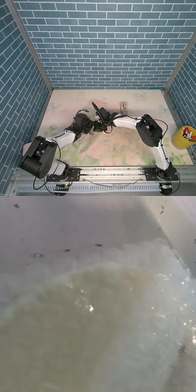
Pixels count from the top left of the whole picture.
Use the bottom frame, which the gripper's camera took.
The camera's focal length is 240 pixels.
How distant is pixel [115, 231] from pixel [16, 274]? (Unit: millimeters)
about 51 millimeters
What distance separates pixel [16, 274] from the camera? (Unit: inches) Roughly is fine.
about 4 inches
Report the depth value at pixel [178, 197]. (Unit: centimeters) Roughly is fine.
about 15 centimeters
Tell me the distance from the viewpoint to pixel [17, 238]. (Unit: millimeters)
about 108 millimeters
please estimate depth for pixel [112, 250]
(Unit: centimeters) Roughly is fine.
about 13 centimeters
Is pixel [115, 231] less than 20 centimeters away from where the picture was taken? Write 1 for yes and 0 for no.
1
